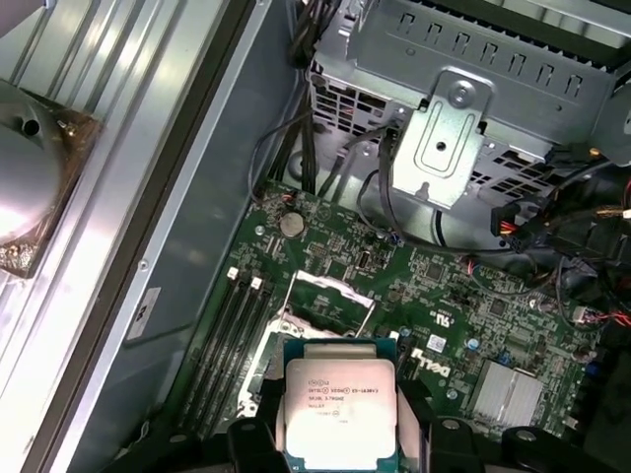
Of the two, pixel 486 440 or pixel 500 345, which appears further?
pixel 500 345

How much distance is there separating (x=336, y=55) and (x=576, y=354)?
29.2 cm

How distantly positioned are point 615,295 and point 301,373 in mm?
239

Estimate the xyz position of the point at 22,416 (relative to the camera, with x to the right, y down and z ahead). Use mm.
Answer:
(-265, 158, 348)

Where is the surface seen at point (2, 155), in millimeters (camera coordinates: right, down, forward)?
(-240, -66, 296)

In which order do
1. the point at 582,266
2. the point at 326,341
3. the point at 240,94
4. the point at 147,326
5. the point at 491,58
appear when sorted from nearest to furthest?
the point at 326,341
the point at 240,94
the point at 147,326
the point at 491,58
the point at 582,266

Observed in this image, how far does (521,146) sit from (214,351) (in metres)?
0.269

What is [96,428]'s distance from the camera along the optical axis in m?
0.221

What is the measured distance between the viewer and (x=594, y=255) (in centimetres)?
25.0

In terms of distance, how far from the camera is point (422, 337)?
0.315 meters

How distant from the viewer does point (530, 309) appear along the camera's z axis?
31.5 centimetres

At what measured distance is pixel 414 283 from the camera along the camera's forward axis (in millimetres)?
319

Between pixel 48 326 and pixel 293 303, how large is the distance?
0.756 ft

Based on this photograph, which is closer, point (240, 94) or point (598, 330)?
point (240, 94)

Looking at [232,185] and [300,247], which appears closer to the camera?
[232,185]

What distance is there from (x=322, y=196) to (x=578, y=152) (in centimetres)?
18.7

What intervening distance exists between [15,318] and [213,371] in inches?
7.89

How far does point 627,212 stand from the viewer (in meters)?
0.212

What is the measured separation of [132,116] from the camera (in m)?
0.365

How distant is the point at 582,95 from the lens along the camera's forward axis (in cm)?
24.4

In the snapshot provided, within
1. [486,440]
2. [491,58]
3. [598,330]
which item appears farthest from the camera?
[598,330]

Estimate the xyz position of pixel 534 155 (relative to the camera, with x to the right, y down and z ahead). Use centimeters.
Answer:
(13.9, -5.5, 24.5)

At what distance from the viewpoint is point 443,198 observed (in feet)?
0.796
